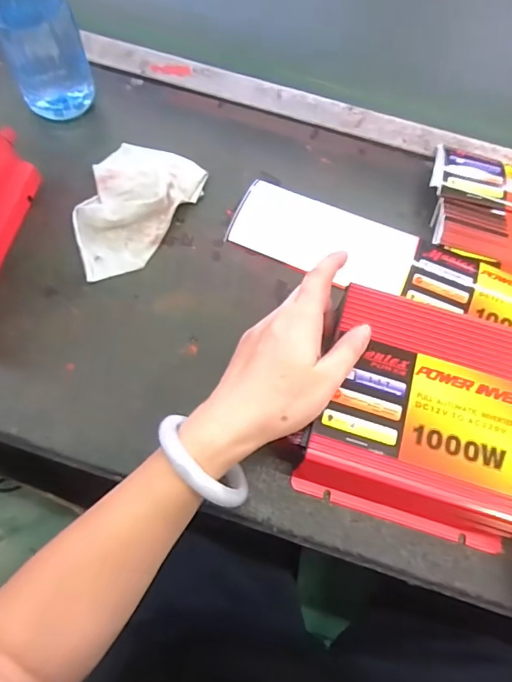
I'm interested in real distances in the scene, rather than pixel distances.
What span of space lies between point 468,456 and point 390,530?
0.093 m

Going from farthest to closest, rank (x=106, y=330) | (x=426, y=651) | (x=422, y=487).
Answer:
(x=426, y=651) → (x=106, y=330) → (x=422, y=487)

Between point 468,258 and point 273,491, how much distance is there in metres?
0.283

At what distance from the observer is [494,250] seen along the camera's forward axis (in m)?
0.445

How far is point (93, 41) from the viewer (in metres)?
0.527

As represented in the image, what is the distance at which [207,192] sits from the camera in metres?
0.468

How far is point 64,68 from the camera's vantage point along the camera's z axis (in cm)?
43.3

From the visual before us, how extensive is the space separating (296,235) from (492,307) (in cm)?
19.1

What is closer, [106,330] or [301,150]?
[106,330]

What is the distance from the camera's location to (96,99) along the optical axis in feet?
1.620

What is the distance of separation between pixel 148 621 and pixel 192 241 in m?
0.359

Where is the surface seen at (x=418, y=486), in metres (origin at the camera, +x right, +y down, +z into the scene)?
(0.111, 0.099, 0.320)

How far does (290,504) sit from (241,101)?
0.411 m

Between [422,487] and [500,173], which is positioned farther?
[500,173]

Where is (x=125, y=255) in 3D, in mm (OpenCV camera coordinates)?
(-120, -79, 436)

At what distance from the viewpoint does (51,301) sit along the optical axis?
0.413m

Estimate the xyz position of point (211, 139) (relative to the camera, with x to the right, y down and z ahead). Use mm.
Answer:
(-47, -210, 490)

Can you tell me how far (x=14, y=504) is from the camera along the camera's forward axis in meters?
0.995

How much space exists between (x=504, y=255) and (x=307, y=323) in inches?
9.68

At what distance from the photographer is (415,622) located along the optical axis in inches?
22.71

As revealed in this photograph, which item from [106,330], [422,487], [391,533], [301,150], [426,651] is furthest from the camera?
[426,651]

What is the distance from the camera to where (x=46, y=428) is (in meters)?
0.378

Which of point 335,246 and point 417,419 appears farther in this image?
point 335,246
